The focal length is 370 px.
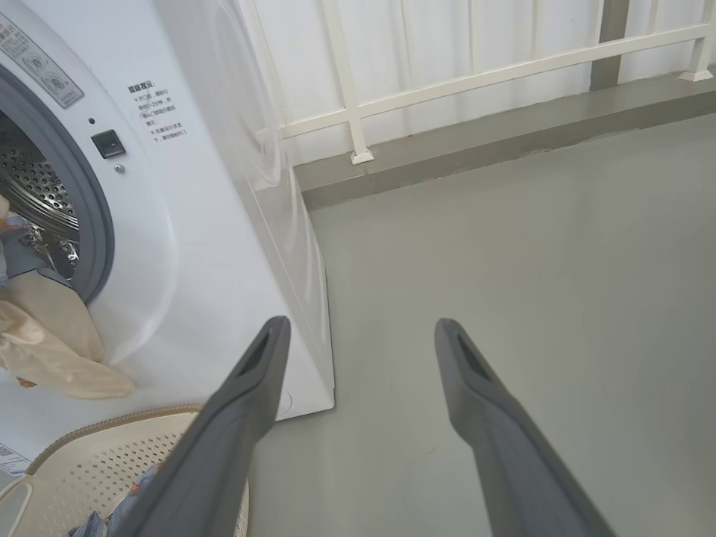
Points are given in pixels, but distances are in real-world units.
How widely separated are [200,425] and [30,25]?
35.2 centimetres

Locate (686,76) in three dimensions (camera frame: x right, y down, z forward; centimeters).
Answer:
(100.7, -58.9, 110.0)

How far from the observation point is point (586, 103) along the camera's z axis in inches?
45.18

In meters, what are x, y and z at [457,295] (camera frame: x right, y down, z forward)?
(0.189, 0.053, 0.710)

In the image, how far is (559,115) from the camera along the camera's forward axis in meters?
1.12

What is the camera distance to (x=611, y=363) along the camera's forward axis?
53.1cm

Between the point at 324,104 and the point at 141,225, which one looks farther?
the point at 324,104

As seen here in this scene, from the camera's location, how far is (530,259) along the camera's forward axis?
0.74 meters

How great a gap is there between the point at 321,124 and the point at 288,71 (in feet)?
0.54

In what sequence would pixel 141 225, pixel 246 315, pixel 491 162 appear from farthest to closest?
1. pixel 491 162
2. pixel 246 315
3. pixel 141 225

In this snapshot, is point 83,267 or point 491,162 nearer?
point 83,267

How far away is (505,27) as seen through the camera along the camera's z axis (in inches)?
39.73

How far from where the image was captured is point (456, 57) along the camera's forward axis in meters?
1.05

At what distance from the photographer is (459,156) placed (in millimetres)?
1099

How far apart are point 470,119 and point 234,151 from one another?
3.501ft

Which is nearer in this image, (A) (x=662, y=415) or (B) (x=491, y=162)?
(A) (x=662, y=415)

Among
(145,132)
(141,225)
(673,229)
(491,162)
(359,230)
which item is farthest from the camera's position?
(491,162)

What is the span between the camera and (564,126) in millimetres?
1077

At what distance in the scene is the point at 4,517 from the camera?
1.320 feet

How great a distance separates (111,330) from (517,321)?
0.60m

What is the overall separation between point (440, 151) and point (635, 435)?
0.86m

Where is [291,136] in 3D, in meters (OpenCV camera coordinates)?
(-0.192, -0.378, 1.050)

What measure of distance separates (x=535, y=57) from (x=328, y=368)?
1.05 meters
